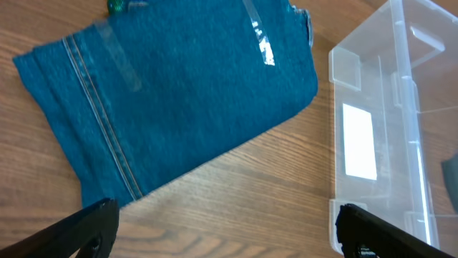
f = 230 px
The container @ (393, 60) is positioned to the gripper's right.
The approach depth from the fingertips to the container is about 9 inches.
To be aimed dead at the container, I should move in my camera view up.
